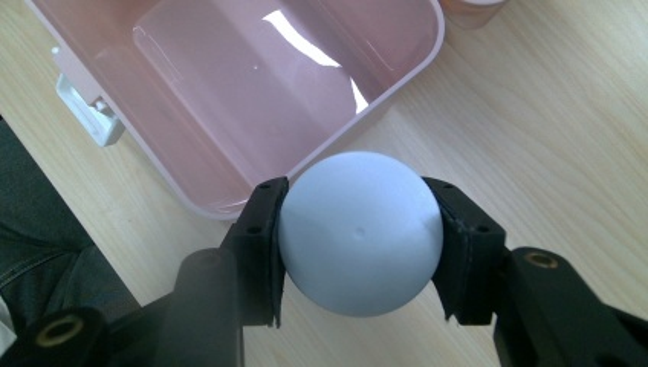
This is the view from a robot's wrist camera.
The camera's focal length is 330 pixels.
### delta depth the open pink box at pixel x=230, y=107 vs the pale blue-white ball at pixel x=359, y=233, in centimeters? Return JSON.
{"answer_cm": 20.9}

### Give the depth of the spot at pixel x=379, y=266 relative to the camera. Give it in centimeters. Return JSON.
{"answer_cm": 8.0}

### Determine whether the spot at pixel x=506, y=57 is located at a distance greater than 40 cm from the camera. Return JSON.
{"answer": false}

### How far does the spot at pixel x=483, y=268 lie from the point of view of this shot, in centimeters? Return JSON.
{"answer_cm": 7.3}

